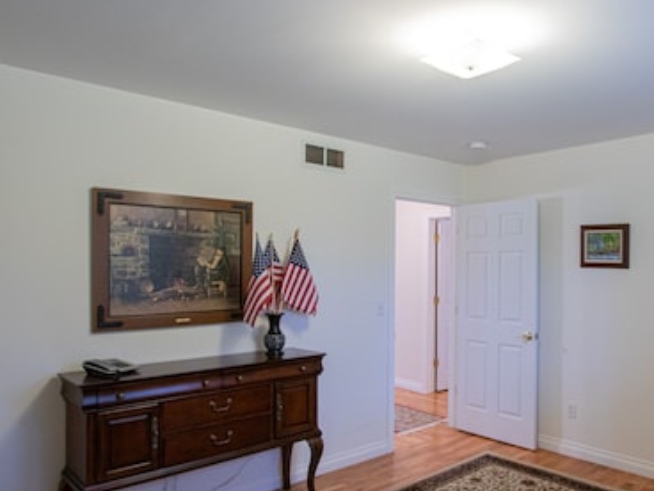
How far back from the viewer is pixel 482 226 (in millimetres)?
4740

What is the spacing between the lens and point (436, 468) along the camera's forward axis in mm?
3934

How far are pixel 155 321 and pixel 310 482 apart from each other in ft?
4.61

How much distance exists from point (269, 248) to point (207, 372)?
0.98m

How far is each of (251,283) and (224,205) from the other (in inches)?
20.8

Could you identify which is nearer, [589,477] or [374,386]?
[589,477]

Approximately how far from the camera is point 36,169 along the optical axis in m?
2.99

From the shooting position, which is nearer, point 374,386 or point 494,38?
point 494,38

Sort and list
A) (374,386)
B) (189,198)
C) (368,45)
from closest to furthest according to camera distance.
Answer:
(368,45)
(189,198)
(374,386)

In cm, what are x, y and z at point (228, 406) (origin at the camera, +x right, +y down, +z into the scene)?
(-54, 91, 313)

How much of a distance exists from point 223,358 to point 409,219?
3.75 metres

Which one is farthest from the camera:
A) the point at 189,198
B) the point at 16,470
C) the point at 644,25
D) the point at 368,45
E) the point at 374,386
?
the point at 374,386

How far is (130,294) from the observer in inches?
127

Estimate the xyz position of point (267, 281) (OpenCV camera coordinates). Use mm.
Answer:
(-367, 239, 3570)

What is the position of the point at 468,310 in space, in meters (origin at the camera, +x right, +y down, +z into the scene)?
(1.32, 0.60, 4.85)

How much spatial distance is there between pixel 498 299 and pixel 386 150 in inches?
63.6

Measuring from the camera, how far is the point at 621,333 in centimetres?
377

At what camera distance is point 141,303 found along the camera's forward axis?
325 cm

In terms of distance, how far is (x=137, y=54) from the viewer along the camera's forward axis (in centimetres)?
268

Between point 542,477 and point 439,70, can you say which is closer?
point 439,70

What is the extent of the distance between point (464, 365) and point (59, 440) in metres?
3.24

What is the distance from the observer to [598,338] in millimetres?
3921

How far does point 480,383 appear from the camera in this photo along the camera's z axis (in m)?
4.69
